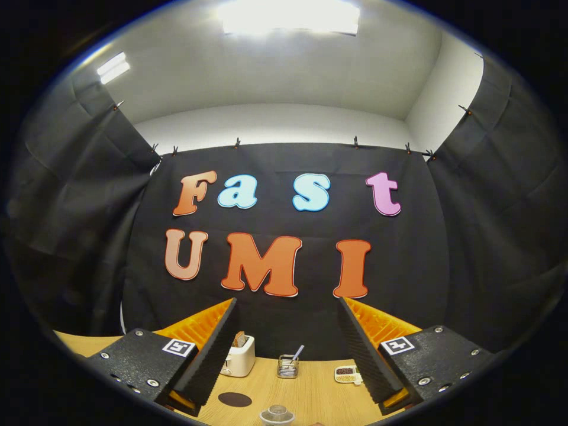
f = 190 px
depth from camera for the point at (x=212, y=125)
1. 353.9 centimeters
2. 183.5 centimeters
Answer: 2.
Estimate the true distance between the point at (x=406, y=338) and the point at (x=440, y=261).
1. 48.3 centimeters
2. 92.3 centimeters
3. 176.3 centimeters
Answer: 2.
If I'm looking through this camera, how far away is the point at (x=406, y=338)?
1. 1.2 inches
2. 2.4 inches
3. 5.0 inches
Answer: 2.
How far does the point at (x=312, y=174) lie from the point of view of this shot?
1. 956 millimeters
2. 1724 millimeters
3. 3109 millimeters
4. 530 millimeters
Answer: 1.
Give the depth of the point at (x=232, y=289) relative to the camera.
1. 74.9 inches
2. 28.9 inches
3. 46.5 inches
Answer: 2.
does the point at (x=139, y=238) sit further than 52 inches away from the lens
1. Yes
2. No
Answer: 2.
